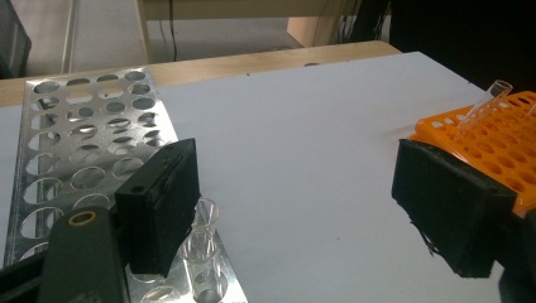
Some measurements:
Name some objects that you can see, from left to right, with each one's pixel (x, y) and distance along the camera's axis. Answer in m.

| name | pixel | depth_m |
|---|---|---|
| clear glass test tube | [200, 246] | 0.151 |
| clear glass test tube | [209, 284] | 0.138 |
| clear glass test tube | [489, 101] | 0.265 |
| clear glass test tube | [531, 115] | 0.348 |

